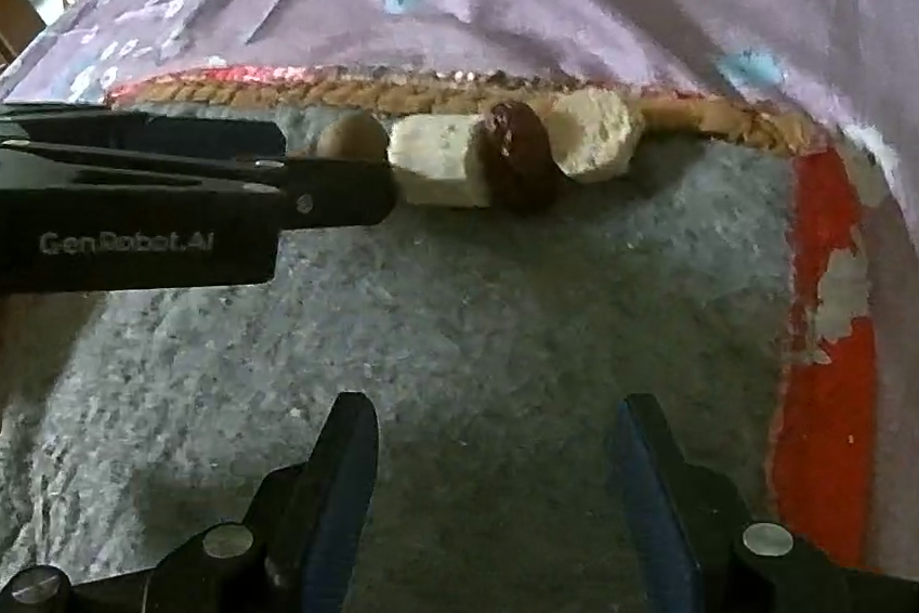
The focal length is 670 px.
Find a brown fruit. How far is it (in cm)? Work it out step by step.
Position in the image: (523, 175)
Endpoints: (501, 101), (534, 211)
Apparent size = sqrt((534 - 501)^2 + (211 - 101)^2) = 115 px
Real size: about 3.1 cm
Distance from the camera = focal length * real size / apparent size = 670 * 3.1 / 115 = 18.1 cm
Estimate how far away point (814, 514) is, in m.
0.112
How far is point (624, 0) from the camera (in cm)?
24.4
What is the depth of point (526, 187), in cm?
17.8
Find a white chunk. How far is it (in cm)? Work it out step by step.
Position in the image: (595, 127)
Endpoints: (571, 178), (610, 91)
Apparent size = sqrt((610 - 571)^2 + (178 - 91)^2) = 95 px
Real size: about 2.6 cm
Distance from the camera = focal length * real size / apparent size = 670 * 2.6 / 95 = 18.3 cm
